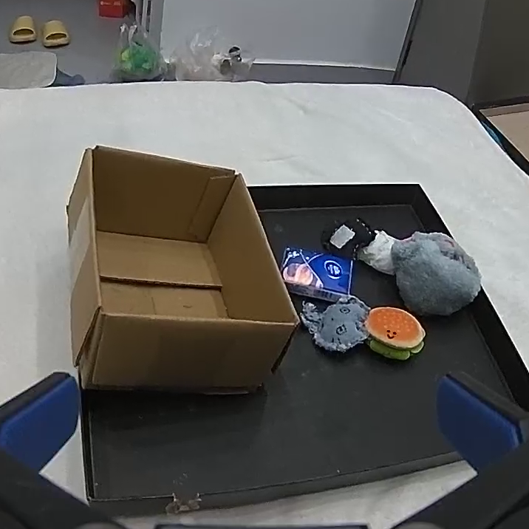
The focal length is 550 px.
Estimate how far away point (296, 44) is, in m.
1.844
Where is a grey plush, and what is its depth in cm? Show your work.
Location: (436, 275)
Endpoints: (428, 234), (446, 314)
Size in the image = sqrt((446 - 428)^2 + (314 - 234)^2) = 82 px
Real size ≈ 8.3 cm
Depth = focal length * real size / size in the image = 550 * 8.3 / 82 = 55.7 cm
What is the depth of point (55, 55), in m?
1.844
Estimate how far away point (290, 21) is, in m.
1.772
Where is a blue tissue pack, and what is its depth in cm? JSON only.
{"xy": [312, 275], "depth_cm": 53.9}
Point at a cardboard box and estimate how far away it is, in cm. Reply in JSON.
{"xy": [177, 291], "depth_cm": 50.1}
